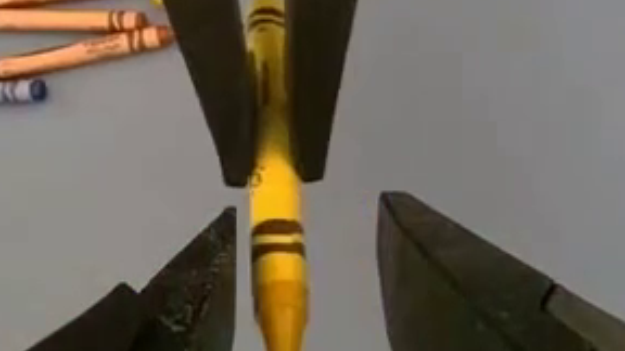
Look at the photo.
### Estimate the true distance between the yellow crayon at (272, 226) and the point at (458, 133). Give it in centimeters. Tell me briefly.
The distance is about 15.6 cm.

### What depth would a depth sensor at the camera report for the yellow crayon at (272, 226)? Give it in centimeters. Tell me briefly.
10.8 cm, roughly.

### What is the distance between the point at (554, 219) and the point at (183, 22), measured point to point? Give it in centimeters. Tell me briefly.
16.8 cm

